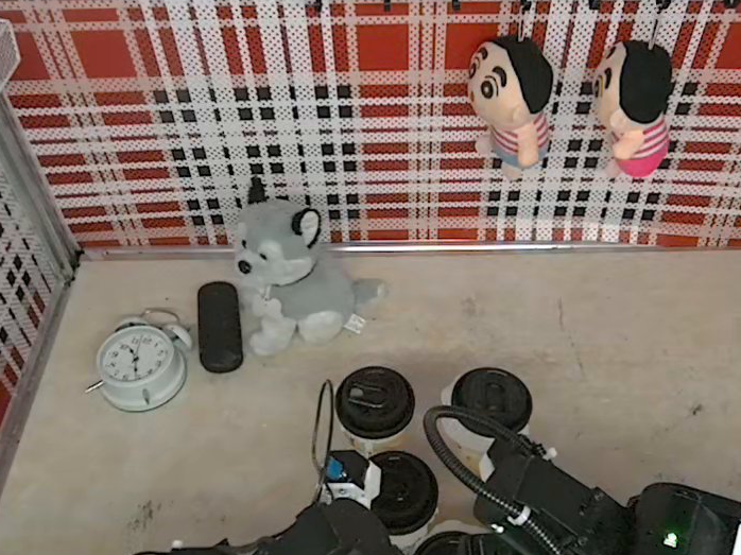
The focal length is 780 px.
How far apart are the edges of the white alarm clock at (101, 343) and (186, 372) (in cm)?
12.5
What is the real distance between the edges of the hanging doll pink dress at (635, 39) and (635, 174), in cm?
16.6
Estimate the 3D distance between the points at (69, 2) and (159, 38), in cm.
11.0
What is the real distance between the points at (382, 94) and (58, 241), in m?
0.564
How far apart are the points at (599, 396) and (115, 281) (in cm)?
75.6
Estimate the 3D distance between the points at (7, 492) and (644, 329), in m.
0.889
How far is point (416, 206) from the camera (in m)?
1.246
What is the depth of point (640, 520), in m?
0.515
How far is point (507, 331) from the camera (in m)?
1.139
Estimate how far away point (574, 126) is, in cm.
112.4
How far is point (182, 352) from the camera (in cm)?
109.0
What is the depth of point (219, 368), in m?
1.077
